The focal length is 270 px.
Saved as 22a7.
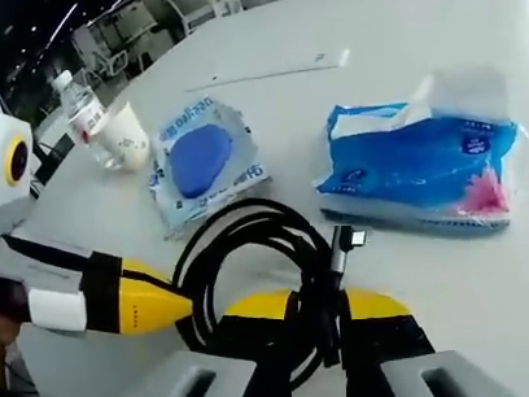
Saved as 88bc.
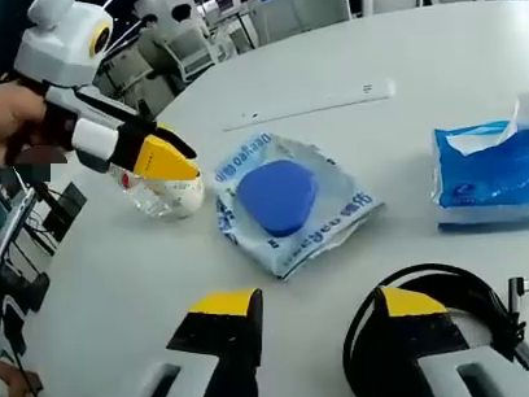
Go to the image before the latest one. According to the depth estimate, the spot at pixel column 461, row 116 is 13.7cm from the camera.
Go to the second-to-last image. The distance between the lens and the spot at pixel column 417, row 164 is 15.8cm.
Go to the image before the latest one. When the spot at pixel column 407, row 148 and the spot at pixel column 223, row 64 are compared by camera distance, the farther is the spot at pixel column 223, row 64.
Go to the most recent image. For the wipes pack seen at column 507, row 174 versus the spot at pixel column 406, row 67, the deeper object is the spot at pixel column 406, row 67.
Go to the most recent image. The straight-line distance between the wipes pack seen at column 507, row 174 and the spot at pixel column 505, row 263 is 7.0cm.
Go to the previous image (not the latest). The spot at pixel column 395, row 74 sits 27.7cm from the camera.
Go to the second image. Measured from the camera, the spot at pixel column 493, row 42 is 32.2cm away.
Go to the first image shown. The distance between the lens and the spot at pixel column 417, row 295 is 14.1cm.
